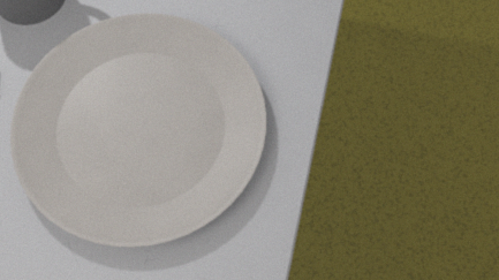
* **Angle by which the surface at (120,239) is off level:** 22°
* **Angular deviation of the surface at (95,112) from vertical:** 90°
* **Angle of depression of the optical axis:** 67°
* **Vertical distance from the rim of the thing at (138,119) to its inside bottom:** 1.4cm
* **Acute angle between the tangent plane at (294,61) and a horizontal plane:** 0°
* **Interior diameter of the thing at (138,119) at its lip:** 23.3cm
